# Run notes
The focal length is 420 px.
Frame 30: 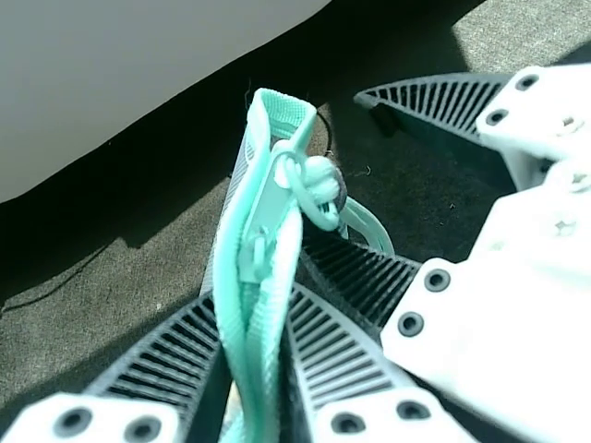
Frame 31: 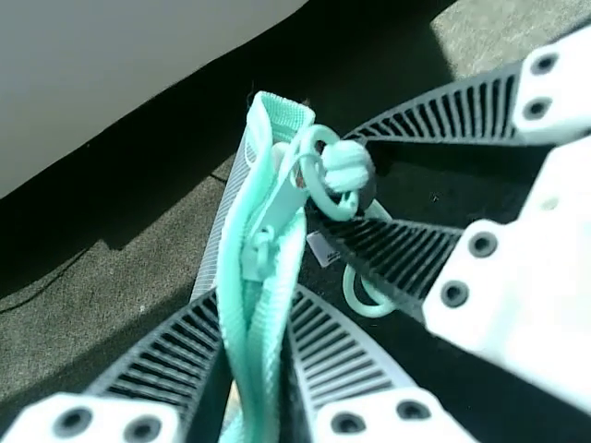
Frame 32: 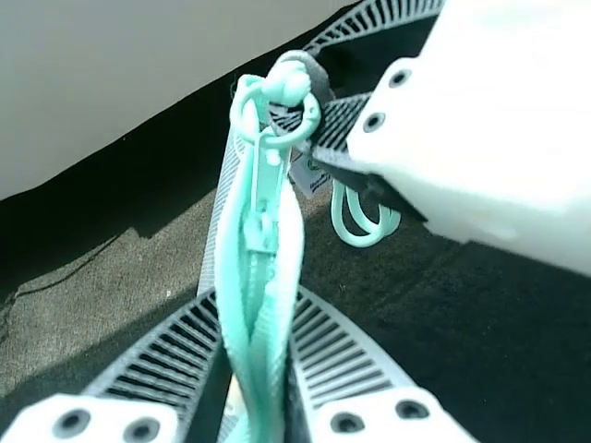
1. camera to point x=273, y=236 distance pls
roughly 11.0 centimetres
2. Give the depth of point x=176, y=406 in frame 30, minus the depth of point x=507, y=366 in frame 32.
-16.6 centimetres
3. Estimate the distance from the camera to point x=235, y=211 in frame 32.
roughly 11.1 centimetres
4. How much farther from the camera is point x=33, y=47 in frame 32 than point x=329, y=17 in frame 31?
6.3 centimetres
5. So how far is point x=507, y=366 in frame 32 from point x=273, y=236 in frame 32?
roughly 20.5 centimetres
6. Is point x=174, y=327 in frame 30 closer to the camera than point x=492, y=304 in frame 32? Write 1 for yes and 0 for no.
1
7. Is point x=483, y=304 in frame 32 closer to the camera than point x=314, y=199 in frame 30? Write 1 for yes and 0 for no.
0
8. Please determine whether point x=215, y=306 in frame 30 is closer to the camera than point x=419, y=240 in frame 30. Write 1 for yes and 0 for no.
1
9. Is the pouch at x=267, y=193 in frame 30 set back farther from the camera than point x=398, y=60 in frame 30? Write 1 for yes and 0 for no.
0
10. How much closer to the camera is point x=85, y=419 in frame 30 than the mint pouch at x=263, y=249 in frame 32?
3.9 centimetres
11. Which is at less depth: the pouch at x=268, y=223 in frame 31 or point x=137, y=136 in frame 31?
the pouch at x=268, y=223 in frame 31
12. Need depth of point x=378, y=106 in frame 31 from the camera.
roughly 26.3 centimetres
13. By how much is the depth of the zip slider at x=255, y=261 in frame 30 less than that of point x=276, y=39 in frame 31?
17.7 centimetres
